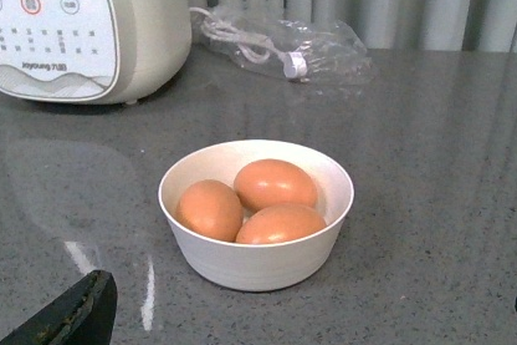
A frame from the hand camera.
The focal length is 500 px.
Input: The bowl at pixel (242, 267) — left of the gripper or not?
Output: Yep
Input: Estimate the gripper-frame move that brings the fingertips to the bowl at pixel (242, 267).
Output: Left 0.021 metres, then down 0.108 metres, then forward 0.130 metres
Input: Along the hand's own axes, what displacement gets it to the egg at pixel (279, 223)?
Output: Left 0.002 metres, then down 0.093 metres, then forward 0.150 metres
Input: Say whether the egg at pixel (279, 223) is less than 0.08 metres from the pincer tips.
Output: Nope
